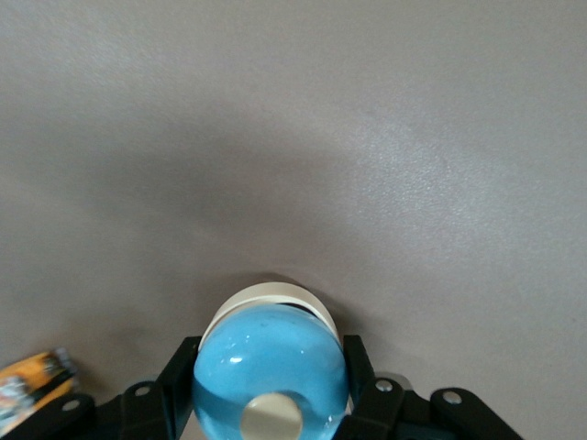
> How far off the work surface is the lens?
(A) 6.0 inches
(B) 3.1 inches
A
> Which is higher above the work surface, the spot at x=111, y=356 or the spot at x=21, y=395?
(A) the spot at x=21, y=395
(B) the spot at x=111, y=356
A
